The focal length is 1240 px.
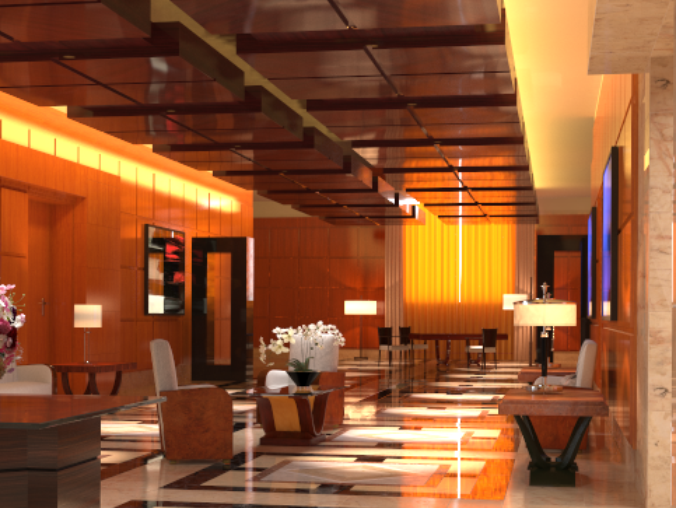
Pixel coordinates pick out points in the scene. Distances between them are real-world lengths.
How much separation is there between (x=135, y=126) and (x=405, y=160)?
14.4 ft

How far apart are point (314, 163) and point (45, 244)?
385 cm

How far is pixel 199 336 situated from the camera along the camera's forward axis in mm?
21459

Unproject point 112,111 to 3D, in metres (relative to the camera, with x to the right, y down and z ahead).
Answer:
(-2.42, -1.53, 13.37)

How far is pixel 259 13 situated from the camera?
346 inches

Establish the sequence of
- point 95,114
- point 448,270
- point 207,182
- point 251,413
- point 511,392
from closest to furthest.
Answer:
point 511,392 → point 95,114 → point 251,413 → point 207,182 → point 448,270

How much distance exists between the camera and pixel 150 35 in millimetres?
9524

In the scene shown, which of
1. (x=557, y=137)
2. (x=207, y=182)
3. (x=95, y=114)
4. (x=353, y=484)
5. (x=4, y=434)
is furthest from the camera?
(x=207, y=182)

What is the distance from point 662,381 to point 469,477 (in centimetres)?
193

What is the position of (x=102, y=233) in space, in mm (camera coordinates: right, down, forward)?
(-3301, -292, 17390)

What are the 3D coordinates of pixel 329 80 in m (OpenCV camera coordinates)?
(-0.08, -1.56, 11.28)

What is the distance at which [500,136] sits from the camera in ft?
48.4

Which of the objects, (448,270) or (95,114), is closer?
(95,114)

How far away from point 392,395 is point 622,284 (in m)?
8.55

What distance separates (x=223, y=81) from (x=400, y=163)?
240 inches

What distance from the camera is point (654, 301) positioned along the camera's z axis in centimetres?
749

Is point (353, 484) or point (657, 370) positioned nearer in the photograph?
point (657, 370)

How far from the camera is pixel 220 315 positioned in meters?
24.0

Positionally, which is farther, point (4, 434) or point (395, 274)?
point (395, 274)

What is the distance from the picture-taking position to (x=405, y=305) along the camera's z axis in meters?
32.4

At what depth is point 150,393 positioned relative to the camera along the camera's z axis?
58.6 feet

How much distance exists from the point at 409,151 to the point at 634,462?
320 inches

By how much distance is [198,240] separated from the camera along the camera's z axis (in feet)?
70.7
